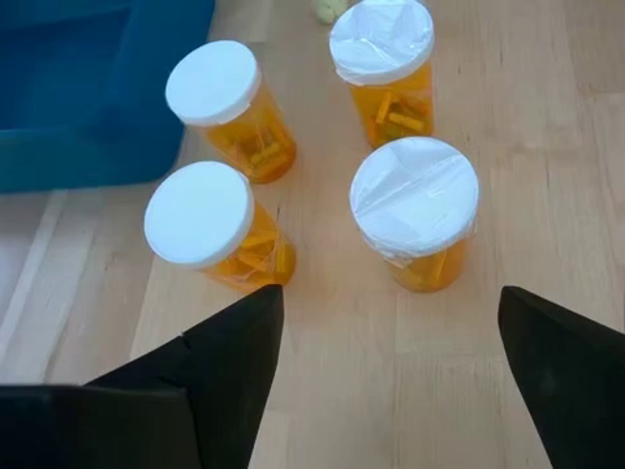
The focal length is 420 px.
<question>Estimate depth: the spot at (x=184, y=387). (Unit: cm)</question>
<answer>approx. 6.4 cm</answer>
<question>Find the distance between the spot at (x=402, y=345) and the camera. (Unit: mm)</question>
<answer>approx. 191 mm</answer>
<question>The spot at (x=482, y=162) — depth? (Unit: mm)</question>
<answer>approx. 217 mm</answer>
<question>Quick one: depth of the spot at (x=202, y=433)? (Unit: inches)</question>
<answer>approx. 2.7 in</answer>
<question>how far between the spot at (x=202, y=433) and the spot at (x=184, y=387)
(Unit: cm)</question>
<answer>approx. 1.1 cm</answer>
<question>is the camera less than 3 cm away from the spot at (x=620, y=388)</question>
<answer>no</answer>
